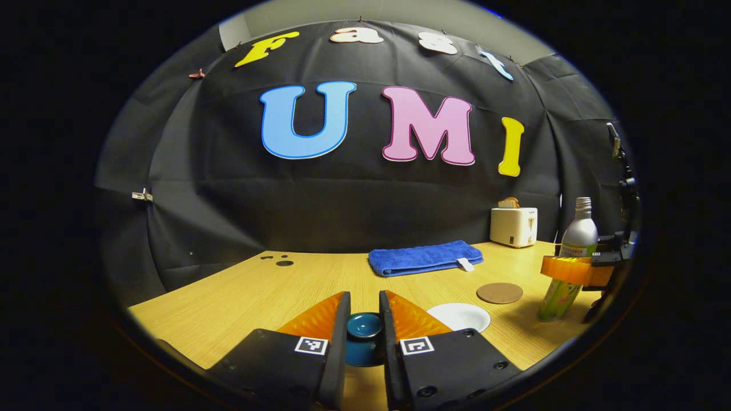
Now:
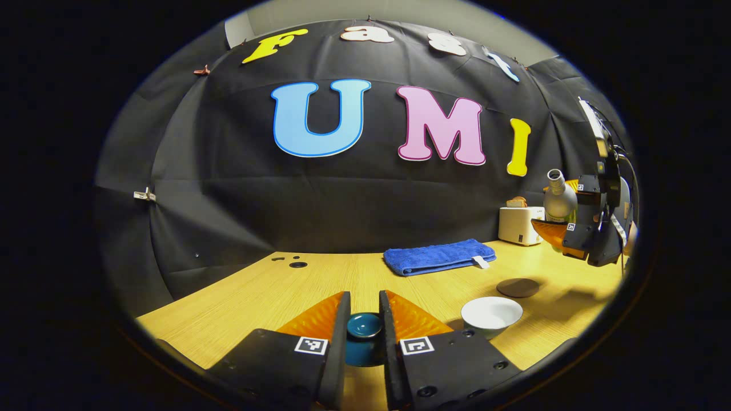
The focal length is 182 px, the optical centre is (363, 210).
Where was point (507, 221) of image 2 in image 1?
[499, 223]
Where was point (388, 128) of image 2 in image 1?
[373, 129]
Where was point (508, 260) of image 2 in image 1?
[497, 262]
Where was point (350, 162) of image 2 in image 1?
[336, 163]
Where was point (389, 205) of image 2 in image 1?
[374, 206]
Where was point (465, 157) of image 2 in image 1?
[452, 157]
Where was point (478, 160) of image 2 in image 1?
[466, 160]
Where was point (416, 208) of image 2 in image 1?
[401, 208]
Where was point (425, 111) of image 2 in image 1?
[411, 111]
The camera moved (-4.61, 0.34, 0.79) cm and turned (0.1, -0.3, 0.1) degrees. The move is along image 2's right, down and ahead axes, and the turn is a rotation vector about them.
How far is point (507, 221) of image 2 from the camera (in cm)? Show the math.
Same point in image 1: (499, 223)
Lens distortion: too large to triangulate
Depth by eye ≈ 62.1 cm
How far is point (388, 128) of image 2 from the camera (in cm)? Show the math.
Same point in image 1: (373, 129)
Lens distortion: too large to triangulate
Depth by eye ≈ 53.3 cm
